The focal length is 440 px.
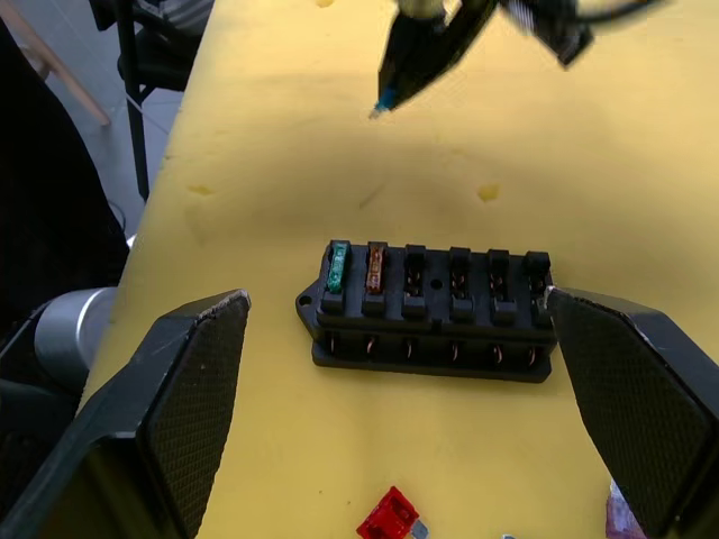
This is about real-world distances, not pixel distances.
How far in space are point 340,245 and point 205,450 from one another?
0.107 m

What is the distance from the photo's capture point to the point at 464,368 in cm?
16.6

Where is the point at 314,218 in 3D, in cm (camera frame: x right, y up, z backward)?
(-2.4, 2.5, -22.5)

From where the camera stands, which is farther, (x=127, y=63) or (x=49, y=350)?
(x=127, y=63)

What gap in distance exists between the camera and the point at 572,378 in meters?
0.092

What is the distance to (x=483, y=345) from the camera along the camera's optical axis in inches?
6.40

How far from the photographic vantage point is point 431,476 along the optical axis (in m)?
0.153

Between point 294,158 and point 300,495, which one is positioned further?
point 294,158

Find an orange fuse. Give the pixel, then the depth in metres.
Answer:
[375, 266], 0.162 metres

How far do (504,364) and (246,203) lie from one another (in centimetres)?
15.1

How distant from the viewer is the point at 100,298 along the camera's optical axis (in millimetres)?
347

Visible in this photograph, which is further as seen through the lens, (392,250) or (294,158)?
(294,158)

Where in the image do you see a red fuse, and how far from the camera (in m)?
(389, 519), 0.140 m

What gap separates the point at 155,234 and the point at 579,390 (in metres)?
0.205

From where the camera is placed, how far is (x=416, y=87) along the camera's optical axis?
0.212 metres

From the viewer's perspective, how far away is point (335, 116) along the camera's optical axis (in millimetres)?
274

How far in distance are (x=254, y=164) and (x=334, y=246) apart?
10.7 cm

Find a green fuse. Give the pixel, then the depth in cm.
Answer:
[338,266], 16.3 cm

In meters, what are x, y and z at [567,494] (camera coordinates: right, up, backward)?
(0.070, -0.077, -0.146)

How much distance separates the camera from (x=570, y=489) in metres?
0.147
